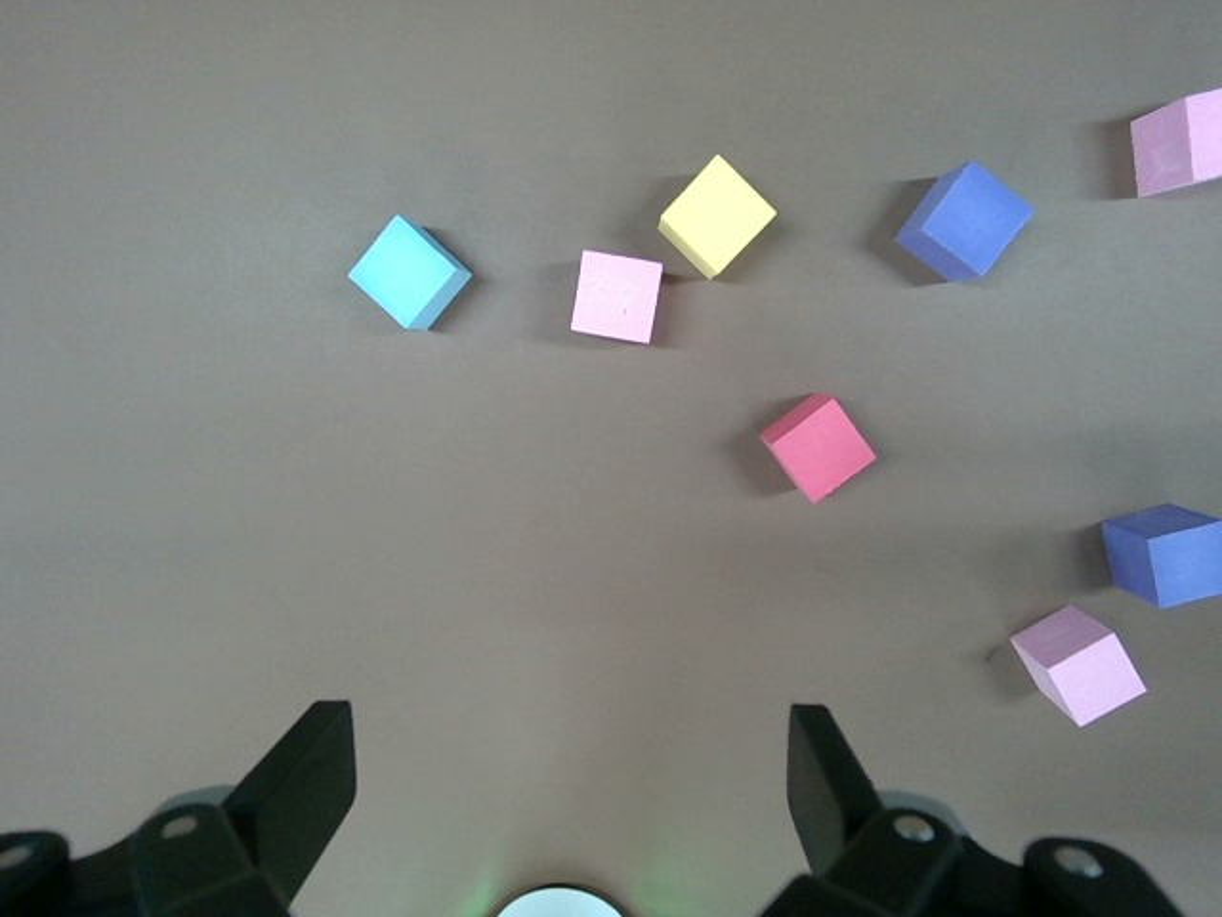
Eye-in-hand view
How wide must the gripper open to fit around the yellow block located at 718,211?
Around 6.6 cm
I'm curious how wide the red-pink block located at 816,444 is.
Around 6.1 cm
